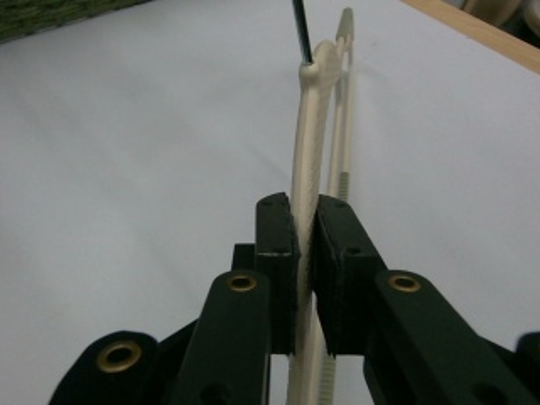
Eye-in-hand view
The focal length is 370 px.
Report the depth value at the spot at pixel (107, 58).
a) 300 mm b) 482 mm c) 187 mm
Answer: a
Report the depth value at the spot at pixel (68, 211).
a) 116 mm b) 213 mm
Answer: b
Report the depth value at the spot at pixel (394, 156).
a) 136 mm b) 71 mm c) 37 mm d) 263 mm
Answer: d
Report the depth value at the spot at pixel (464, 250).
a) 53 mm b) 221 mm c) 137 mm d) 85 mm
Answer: b
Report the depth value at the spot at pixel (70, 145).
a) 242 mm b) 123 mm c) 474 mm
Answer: a
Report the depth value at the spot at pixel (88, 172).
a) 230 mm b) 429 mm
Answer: a
